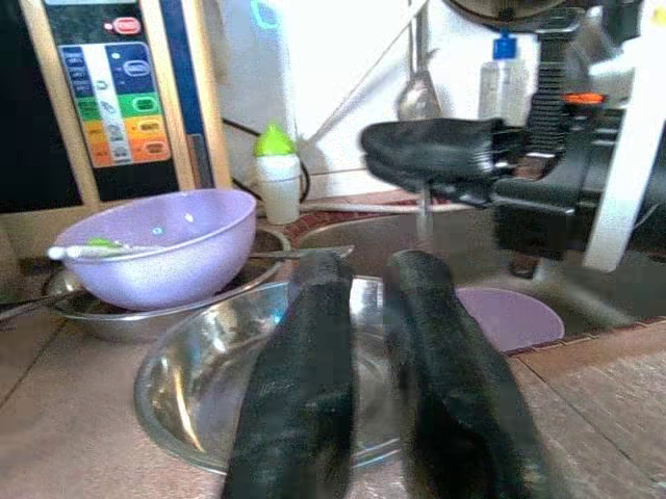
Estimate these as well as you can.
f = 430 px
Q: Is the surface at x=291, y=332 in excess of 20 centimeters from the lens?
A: No
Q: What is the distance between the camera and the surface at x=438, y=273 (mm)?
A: About 88 millimeters
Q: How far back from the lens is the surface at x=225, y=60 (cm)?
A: About 51.1 centimeters
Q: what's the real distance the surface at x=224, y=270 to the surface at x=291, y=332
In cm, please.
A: About 22.8 centimeters
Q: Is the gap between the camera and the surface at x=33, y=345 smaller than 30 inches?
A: Yes
